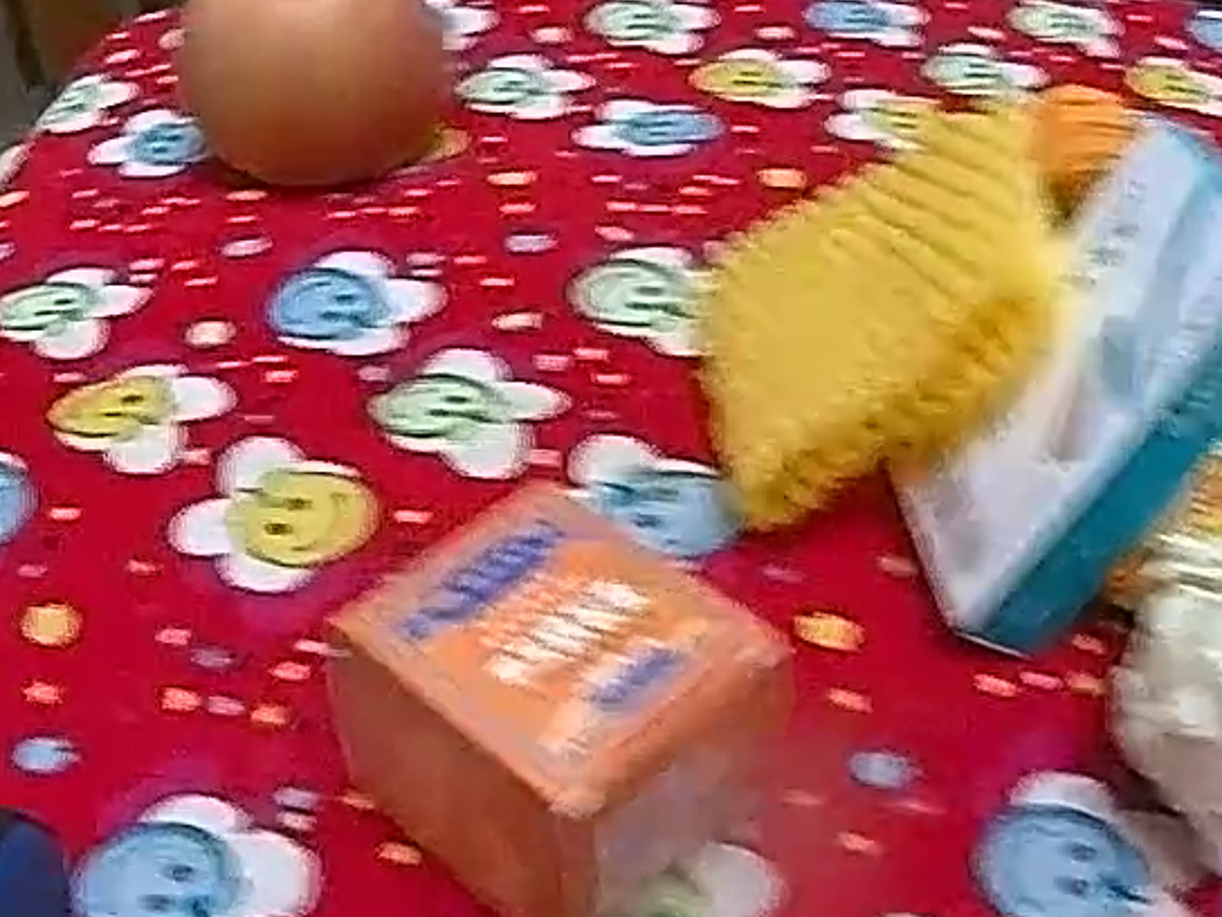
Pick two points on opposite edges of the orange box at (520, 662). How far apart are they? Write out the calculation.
Real span ≈ 6.0 cm
Endpoints: (419, 561), (702, 844)
Span in the image = √((702 − 419)² + (844 − 561)²) = 400 px
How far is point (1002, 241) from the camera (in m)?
0.241
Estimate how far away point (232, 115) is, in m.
0.348
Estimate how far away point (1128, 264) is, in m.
0.228
